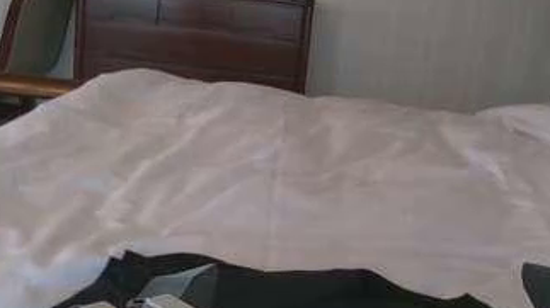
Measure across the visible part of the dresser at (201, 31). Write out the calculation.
Physical size ≈ 111.6 cm
Endpoints: (77, 25), (308, 37)
Size in pixels = √((308 − 77)² + (37 − 25)²) = 231 px
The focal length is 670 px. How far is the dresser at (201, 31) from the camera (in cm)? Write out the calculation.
Distance from the camera = focal length × physical size ÷ size in pixels = 670 × 111.6 ÷ 231 = 323.7 cm
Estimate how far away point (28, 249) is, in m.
0.661
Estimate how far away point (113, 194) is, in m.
0.855
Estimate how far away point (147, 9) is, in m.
3.226
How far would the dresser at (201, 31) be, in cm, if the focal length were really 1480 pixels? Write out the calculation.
Distance from the camera = focal length × physical size ÷ size in pixels = 1480 × 111.6 ÷ 231 = 715.0 cm
